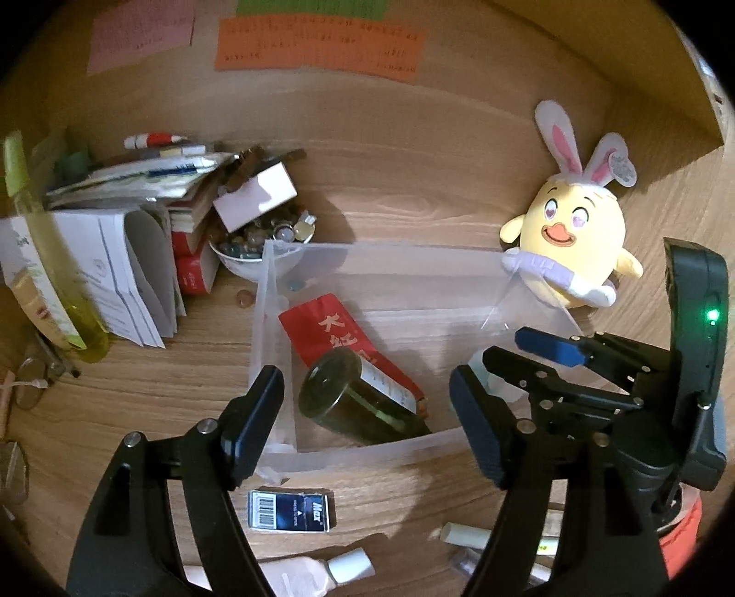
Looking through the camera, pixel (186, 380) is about 0.190 m away.
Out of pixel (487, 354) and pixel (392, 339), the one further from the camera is pixel (392, 339).
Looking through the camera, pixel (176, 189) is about 0.148 m away.
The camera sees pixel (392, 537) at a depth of 0.134 m.
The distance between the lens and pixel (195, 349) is 0.213 m.
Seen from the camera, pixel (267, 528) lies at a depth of 0.122 m.
